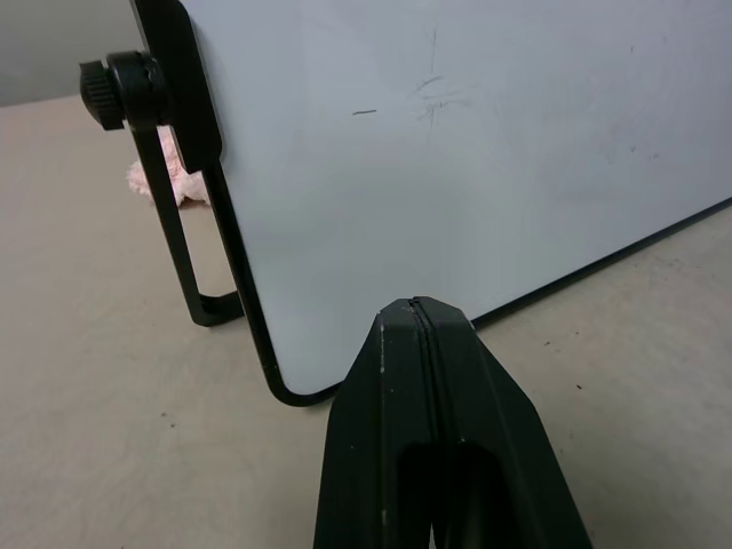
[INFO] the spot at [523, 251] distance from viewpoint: 0.180 m
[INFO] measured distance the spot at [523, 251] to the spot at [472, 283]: 0.026 m
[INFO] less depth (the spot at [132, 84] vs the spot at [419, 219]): The spot at [132, 84]
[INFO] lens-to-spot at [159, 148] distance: 0.117 m
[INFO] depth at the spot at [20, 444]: 0.163 m
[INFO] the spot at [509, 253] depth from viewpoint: 0.176 m
